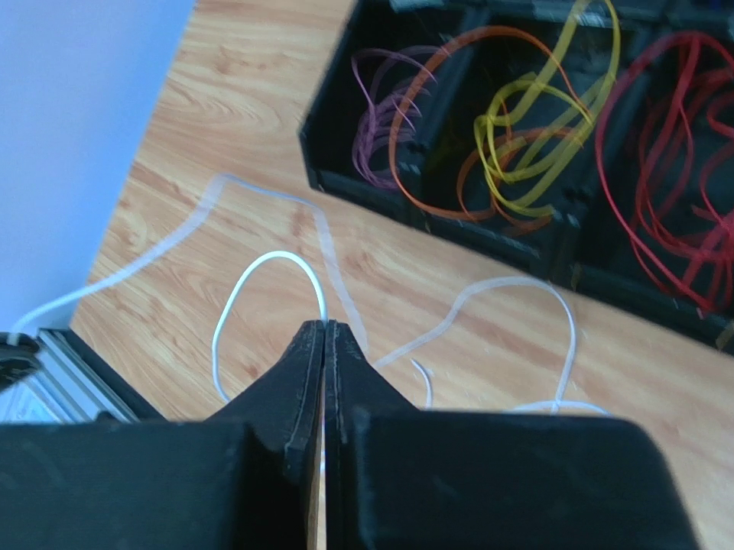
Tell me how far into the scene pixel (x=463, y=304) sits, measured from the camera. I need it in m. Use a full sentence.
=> Seen from the camera, pixel (x=463, y=304) lies at a depth of 0.435 metres.
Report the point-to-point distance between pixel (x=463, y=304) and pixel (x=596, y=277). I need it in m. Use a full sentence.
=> As the crow flies, pixel (x=463, y=304) to pixel (x=596, y=277) is 0.115 metres.
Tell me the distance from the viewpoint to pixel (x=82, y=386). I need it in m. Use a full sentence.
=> From the viewpoint of this photo, pixel (x=82, y=386) is 0.657 metres away.
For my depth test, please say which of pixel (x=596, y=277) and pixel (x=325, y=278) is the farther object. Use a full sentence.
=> Of pixel (x=596, y=277) and pixel (x=325, y=278), the one farther from the camera is pixel (x=325, y=278).
